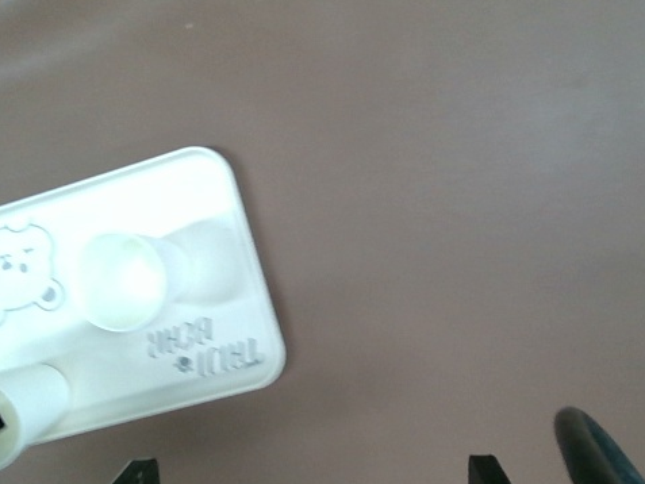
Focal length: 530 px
Report the depth value at point column 525, row 337. Report lengths in mm. No need to be exact.
442 mm
Would you say point column 533, row 69 sits under 220 mm away from the camera? (Y/N)
N
What's the length of the vector from point column 525, row 337 to point column 438, row 408? Report lengths in mm. No need to be exact.
99 mm
Could you estimate how far point column 215, row 206 is from the camera? Report lengths in mm. No need to be exact.
471 mm
What is the distance between the camera and point column 438, row 408? Report lengths in mm. No need to be exact.
455 mm
